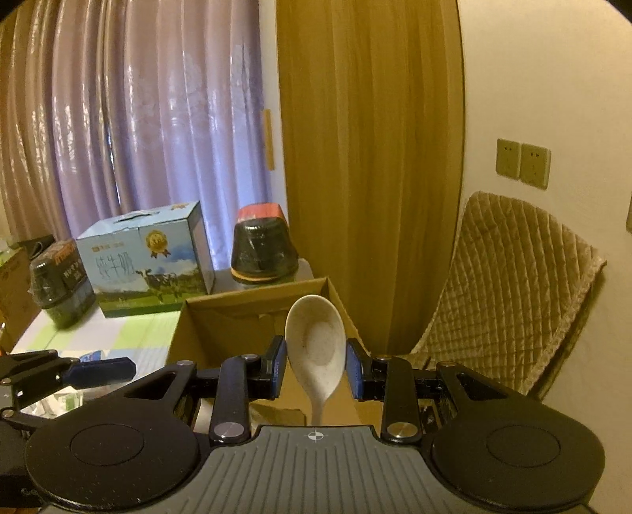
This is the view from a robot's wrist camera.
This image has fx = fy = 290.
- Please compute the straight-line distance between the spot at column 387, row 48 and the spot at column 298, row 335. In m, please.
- My estimate is 0.735 meters.
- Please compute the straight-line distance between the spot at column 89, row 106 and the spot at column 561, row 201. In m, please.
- My estimate is 1.906 meters.
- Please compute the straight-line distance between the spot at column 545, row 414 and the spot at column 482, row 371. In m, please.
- My estimate is 0.719 meters.
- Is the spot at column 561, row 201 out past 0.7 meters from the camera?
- No
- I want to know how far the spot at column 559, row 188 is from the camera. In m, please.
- I'd say 0.432 meters.
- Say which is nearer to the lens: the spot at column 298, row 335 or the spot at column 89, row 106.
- The spot at column 298, row 335 is in front.
